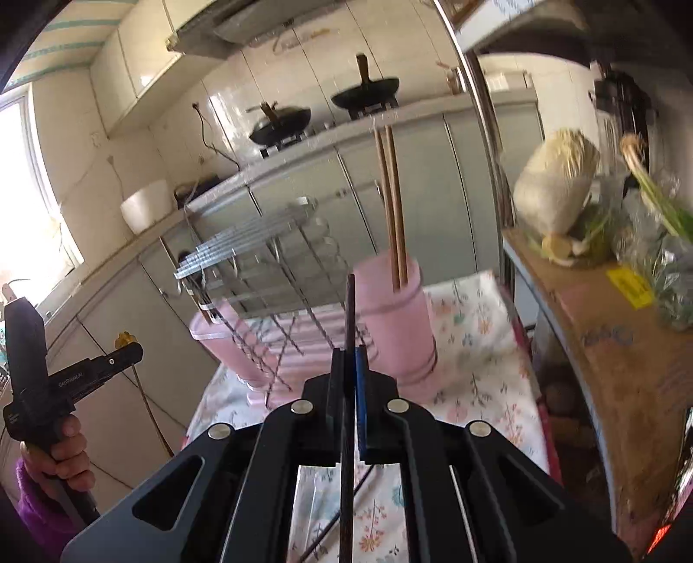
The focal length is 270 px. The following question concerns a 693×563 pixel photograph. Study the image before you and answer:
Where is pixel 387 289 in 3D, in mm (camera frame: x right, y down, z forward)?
(31, 3, 207)

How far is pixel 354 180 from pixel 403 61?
0.850 m

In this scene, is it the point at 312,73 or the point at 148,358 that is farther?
the point at 312,73

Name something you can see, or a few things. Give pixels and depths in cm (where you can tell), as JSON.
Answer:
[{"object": "cloth", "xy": [472, 368], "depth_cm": 28.2}, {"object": "black chopstick", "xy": [350, 329]}]

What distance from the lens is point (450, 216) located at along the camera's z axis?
0.948 meters

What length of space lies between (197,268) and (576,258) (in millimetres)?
489

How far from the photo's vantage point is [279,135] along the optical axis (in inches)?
41.67

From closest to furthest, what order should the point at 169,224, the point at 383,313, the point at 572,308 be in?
1. the point at 383,313
2. the point at 572,308
3. the point at 169,224

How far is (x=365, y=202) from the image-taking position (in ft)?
3.179

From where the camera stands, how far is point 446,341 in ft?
1.104

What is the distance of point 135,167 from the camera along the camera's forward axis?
4.115 ft

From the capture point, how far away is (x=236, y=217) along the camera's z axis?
107.3cm

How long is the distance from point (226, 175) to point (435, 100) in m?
1.393

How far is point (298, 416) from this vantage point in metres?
0.075

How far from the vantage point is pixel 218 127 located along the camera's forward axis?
1344mm

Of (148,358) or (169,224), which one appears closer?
(148,358)

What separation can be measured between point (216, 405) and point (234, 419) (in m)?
0.054

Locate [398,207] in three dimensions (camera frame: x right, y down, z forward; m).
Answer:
(0.040, -0.062, 0.204)
